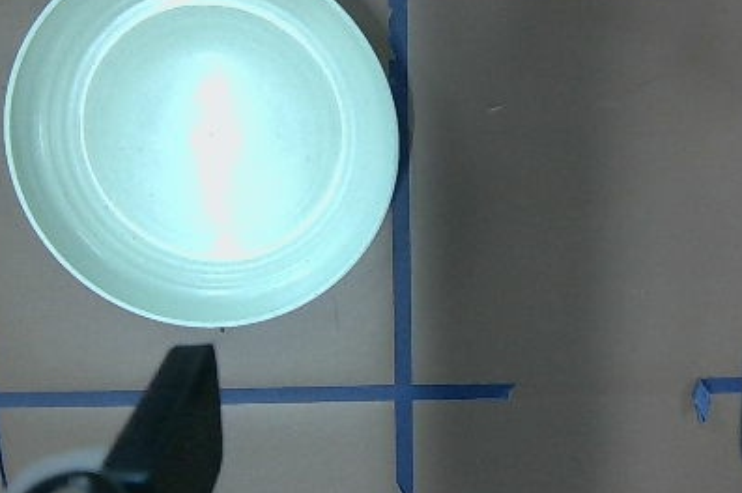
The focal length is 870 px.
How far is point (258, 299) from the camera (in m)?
0.467
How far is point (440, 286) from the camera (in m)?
0.484
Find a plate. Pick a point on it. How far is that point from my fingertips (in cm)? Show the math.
Where the fingertips would meet: at (479, 363), depth: about 15.9 cm
Plate: at (204, 129), depth: about 45.7 cm
Ahead = object depth - fingertip depth = 45.7 - 15.9 = 29.8 cm
Right of the fingertips: about -12.2 cm
Down from the fingertips: about -5.0 cm
Distance = sqrt(ahead^2 + right^2 + down^2) = sqrt(29.8^2 + (-12.2)^2 + (-5.0)^2) = 32.6 cm
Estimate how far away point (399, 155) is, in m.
0.449
